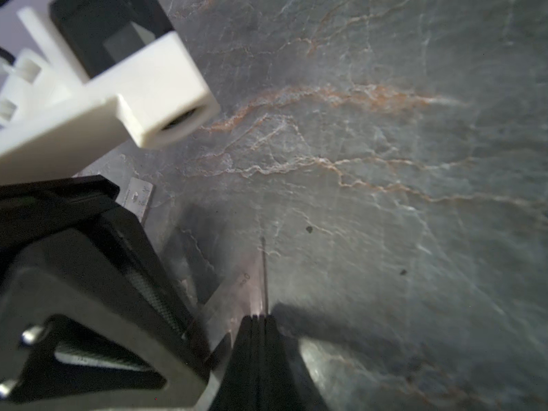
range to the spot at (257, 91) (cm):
13.0
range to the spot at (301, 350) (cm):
9.2
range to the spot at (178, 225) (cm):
13.9
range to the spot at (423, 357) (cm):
7.6
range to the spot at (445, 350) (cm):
7.4
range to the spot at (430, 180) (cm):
8.4
